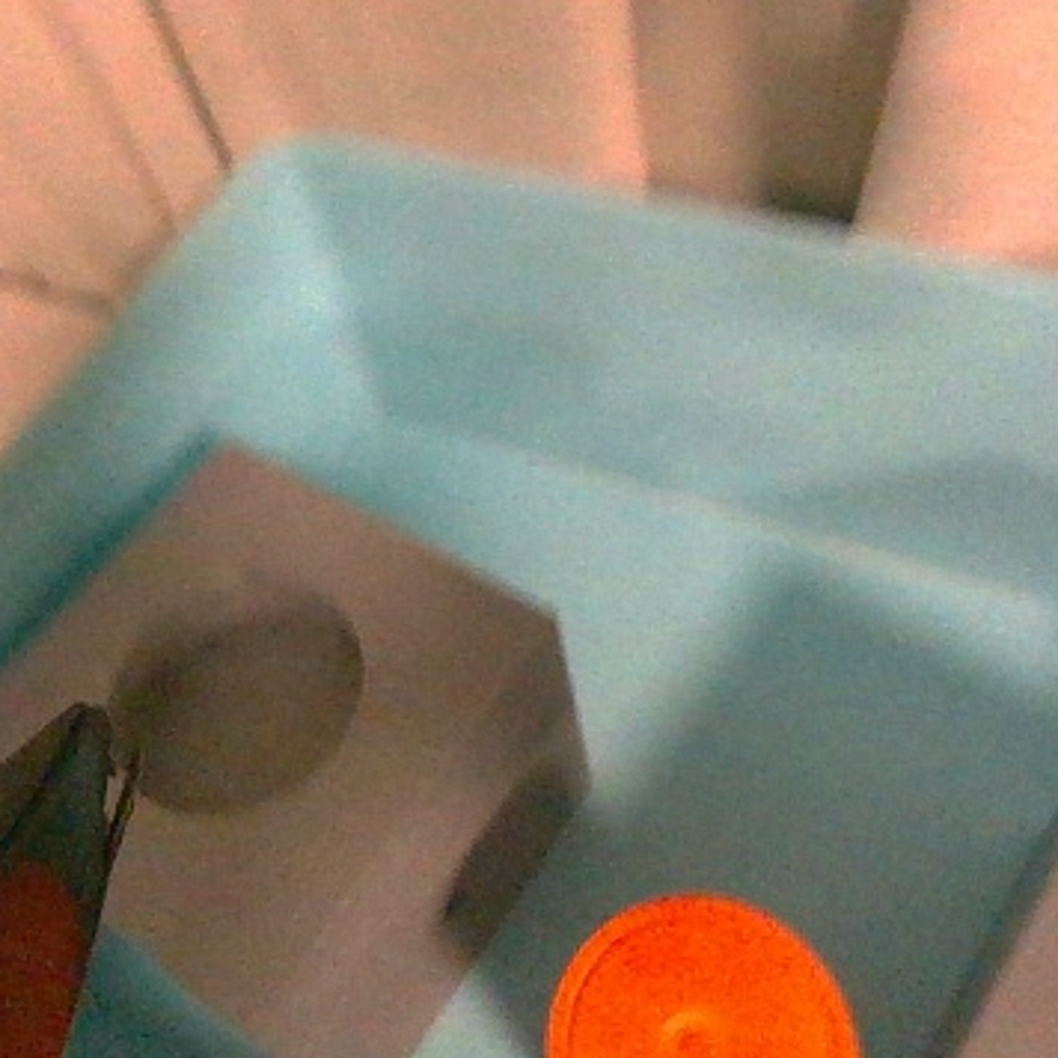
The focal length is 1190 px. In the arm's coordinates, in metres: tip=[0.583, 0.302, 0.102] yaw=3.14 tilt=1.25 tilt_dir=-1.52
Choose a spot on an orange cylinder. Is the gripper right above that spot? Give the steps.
Orange cylinder: pixel (708, 1032)
Spot straight below the gripper: (594, 1042)
Offset right in the image: about 0.017 m
Offset up in the image: about 0.001 m
Image right, in the arm's axes = (cos(yaw), sin(yaw)) = (cos(3.14), sin(3.14)) = (-1.000, 0.002)
Image up, in the arm's axes = (-sin(yaw), cos(yaw)) = (-0.002, -1.000)
Move = offset right * image right + offset up * image up = 0.017 * (-1.000, 0.002) + 0.001 * (-0.002, -1.000) = (-0.017, -0.001) m
Goal = tip + move = (0.583, 0.302) + (-0.017, -0.001) = (0.566, 0.301) m
Distance to move = sqrt((-0.017)^2 + (-0.001)^2) = 0.017 m
Lined up (within 0.02 m)? 0.017 < 0.02, so yes
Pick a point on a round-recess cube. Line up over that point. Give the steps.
Round-recess cube: pixel (263, 762)
Spot straight below the gripper: (594, 1042)
Offset right in the image: about -0.056 m
Offset up in the image: about 0.049 m
Image right, in the arm's axes = (cos(yaw), sin(yaw)) = (cos(3.14), sin(3.14)) = (-1.000, 0.002)
Image up, in the arm's axes = (-sin(yaw), cos(yaw)) = (-0.002, -1.000)
Move = offset right * image right + offset up * image up = -0.056 * (-1.000, 0.002) + 0.049 * (-0.002, -1.000) = (0.056, -0.049) m
Goal = tip + move = (0.583, 0.302) + (0.056, -0.049) = (0.639, 0.253) m
Distance to move = sqrt(0.056^2 + (-0.049)^2) = 0.074 m
Lined up already (within 0.02 m)? 0.074 >= 0.02, so no
